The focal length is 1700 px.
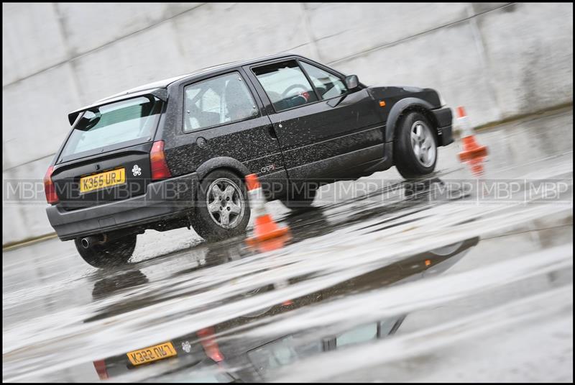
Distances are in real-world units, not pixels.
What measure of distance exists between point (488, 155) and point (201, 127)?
520 centimetres

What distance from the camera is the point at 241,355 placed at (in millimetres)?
6945

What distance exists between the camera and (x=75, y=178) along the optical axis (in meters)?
15.6

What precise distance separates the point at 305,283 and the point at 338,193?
13249mm

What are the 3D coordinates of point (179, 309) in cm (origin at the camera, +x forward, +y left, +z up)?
(983, 62, -68)

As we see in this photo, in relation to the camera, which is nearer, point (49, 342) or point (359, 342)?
point (359, 342)

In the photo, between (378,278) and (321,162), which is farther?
(321,162)

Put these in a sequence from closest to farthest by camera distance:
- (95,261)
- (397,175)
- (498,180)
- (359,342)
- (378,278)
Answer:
(359,342) → (378,278) → (498,180) → (95,261) → (397,175)

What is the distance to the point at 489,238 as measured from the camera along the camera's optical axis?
9.28 m

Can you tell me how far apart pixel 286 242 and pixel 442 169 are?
624 cm

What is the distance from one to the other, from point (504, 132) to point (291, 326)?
61.3 feet

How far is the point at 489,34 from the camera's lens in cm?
2831

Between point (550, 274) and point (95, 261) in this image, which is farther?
point (95, 261)

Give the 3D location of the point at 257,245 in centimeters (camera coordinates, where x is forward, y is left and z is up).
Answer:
(1402, 25, -44)

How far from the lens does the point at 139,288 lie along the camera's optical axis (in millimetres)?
12523

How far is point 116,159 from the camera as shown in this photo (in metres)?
15.2

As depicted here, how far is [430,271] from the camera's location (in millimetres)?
8359

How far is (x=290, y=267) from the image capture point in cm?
1084

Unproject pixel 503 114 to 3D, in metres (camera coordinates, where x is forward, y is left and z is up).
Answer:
(28.58, -3.63, 1.32)

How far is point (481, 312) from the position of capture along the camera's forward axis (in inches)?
257

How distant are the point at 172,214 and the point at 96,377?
7505 millimetres

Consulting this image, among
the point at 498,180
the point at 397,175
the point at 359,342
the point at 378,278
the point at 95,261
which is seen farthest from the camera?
the point at 397,175

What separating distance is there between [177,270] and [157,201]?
1.41 m
